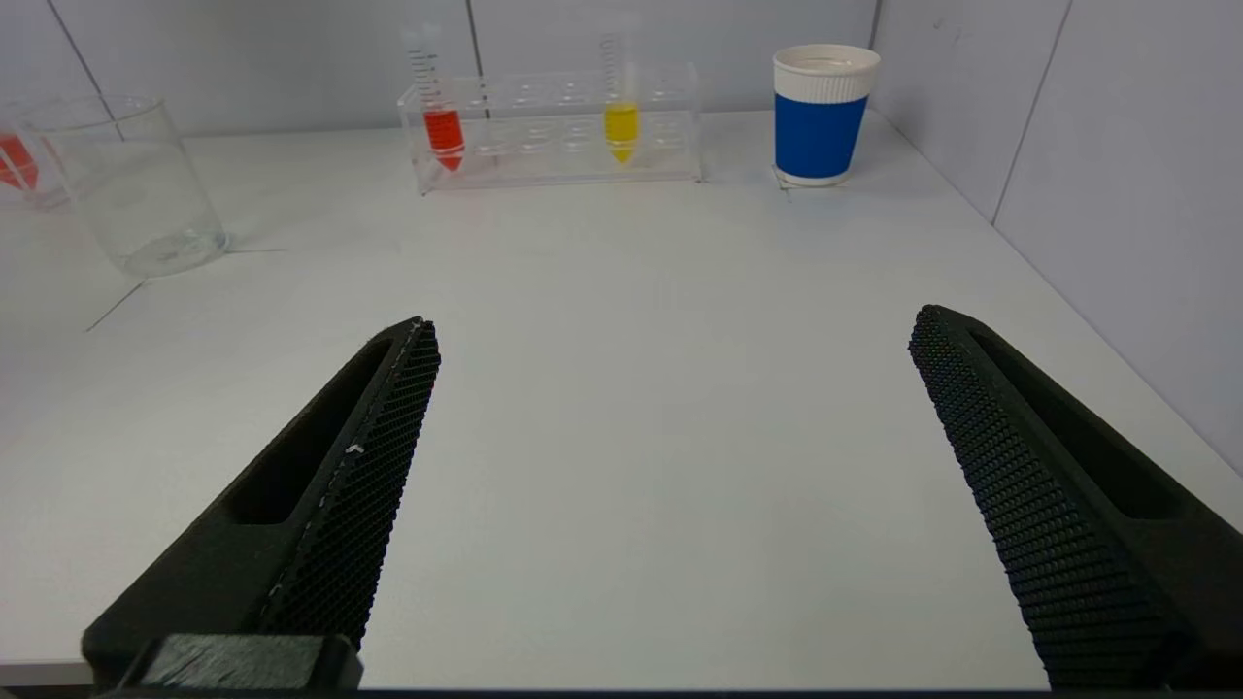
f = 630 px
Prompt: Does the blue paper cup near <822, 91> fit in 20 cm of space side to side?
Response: Yes

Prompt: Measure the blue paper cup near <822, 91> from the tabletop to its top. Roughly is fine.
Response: 9 cm

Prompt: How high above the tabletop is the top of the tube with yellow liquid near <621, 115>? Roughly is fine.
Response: 7 cm

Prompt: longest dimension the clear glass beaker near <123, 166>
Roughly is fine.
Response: 13 cm

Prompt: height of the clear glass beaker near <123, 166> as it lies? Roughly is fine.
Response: 11 cm

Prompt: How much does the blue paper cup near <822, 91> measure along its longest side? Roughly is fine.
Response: 11 cm

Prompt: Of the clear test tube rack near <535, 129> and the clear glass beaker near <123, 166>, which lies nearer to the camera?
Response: The clear glass beaker

